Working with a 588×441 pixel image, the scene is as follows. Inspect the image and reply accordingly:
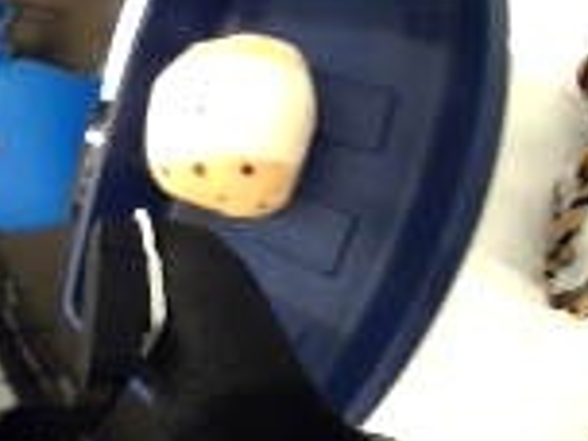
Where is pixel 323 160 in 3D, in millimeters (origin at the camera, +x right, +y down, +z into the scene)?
(23, -44, 237)

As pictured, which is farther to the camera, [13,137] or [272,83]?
[13,137]

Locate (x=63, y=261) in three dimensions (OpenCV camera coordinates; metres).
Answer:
(-1.334, 0.317, 1.462)

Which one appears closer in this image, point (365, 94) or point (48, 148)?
point (365, 94)

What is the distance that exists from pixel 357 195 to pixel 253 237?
0.09m

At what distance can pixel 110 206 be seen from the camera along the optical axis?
204 millimetres

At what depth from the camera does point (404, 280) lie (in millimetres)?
200

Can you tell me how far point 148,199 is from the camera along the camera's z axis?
0.24m

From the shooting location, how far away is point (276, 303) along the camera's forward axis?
0.844ft

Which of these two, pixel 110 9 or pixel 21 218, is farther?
pixel 110 9

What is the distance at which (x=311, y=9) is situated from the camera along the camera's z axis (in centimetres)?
22.9

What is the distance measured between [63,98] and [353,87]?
65.3 centimetres

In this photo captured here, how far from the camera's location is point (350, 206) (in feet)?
0.77

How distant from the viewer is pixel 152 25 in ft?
0.58

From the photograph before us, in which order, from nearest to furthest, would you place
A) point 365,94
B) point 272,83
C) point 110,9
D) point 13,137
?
1. point 272,83
2. point 365,94
3. point 13,137
4. point 110,9

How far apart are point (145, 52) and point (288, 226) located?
175 millimetres

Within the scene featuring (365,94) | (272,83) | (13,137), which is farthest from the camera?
(13,137)

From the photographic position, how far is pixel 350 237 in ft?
0.77

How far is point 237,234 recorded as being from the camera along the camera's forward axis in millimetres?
262

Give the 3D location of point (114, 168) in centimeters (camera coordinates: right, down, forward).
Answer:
(-13.0, -3.7, 19.3)

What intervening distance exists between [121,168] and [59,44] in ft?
7.24

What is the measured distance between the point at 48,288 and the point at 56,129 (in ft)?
5.28

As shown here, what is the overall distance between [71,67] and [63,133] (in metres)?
1.45
